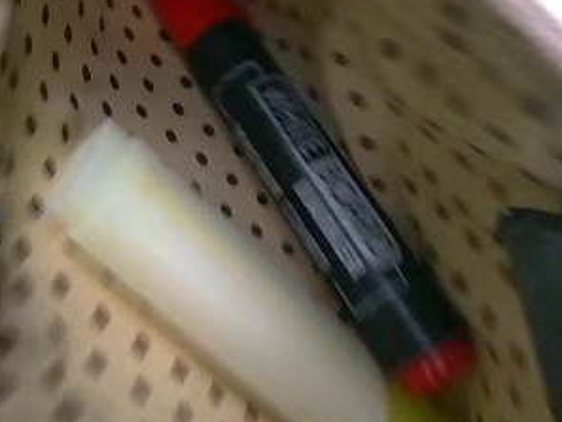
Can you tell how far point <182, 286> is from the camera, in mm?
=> About 128 millimetres from the camera.
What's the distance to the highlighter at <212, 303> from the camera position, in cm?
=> 13 centimetres from the camera.
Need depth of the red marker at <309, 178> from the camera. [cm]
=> Estimated at 14 centimetres.
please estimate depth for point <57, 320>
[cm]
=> The depth is 11 centimetres.
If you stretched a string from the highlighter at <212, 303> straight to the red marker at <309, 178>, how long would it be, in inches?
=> It comes to 1 inch.
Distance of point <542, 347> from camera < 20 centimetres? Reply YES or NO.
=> YES
